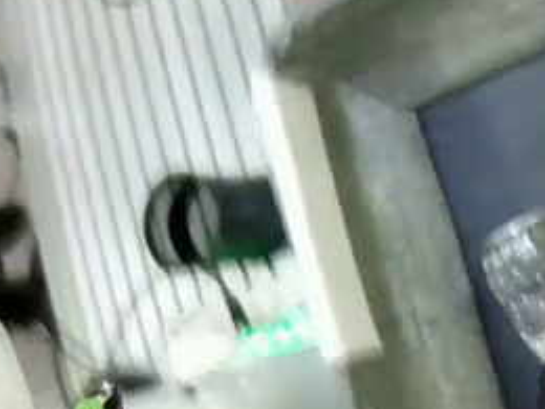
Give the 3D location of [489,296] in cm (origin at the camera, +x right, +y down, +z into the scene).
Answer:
(11.3, 4.8, 38.3)

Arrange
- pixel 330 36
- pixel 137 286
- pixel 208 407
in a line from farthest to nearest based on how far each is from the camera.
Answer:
pixel 137 286, pixel 208 407, pixel 330 36

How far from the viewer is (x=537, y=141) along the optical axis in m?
0.370

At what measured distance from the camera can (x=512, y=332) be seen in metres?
0.373

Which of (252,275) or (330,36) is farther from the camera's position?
(252,275)

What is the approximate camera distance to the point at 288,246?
0.648m

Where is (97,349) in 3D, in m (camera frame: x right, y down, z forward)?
(-0.194, 0.159, 0.817)

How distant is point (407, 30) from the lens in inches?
14.90

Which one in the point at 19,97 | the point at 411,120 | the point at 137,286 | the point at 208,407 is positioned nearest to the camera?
the point at 411,120

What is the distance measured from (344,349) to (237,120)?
0.389m

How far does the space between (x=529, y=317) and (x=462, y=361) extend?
0.060 m

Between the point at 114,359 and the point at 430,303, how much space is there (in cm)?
50.0

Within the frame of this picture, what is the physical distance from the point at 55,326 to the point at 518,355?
621mm

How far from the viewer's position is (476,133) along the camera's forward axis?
38.9 centimetres

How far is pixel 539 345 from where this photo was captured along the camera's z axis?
33.3 centimetres

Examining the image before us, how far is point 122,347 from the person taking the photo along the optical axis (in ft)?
2.596

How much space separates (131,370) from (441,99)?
0.512 m

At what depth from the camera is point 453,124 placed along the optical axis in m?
0.397

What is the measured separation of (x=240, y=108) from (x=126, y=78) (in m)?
0.154

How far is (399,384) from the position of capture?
0.361 meters

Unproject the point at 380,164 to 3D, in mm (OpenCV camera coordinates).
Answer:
(57, -21, 399)

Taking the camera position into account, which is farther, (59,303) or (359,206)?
(59,303)
